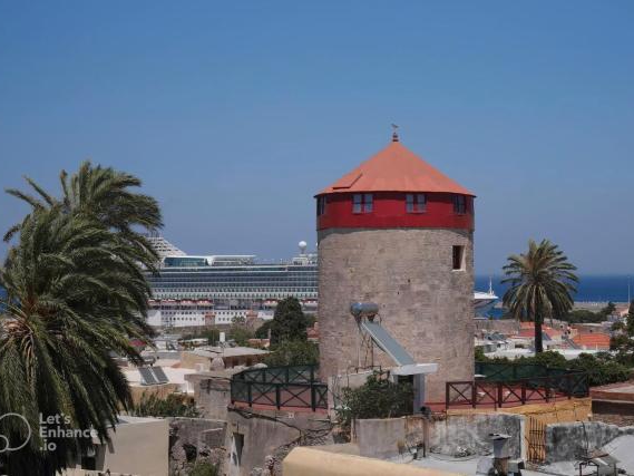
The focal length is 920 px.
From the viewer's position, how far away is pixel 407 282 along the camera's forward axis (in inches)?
936

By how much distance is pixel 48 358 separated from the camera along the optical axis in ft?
48.3

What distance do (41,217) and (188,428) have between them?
1077 centimetres

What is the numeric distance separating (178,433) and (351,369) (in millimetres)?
5213

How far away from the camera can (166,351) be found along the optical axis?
2470 inches

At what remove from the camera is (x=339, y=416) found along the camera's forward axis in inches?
824

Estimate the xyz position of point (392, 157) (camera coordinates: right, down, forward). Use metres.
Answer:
(2.12, -2.24, 25.64)

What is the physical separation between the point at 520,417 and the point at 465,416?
1.20 metres

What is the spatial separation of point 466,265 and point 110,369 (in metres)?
11.4

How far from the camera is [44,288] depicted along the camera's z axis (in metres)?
15.8

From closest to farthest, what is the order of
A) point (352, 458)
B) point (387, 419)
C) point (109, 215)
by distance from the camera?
point (352, 458), point (387, 419), point (109, 215)

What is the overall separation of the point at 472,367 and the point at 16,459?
13319mm

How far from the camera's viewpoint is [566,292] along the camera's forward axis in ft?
141

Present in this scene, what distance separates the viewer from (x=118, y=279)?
16795mm

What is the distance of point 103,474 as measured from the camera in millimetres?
18409

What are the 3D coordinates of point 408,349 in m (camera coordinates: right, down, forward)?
(2.35, 2.87, 23.62)

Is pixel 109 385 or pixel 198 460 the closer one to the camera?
pixel 109 385

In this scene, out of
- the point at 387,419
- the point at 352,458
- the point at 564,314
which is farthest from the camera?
the point at 564,314

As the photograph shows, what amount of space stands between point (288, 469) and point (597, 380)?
17.6 m

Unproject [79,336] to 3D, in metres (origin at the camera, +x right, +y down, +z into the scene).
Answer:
(-3.99, 1.65, 15.49)

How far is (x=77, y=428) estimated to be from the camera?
15485mm

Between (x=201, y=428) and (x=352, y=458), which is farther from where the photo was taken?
(x=201, y=428)

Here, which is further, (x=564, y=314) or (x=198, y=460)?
(x=564, y=314)
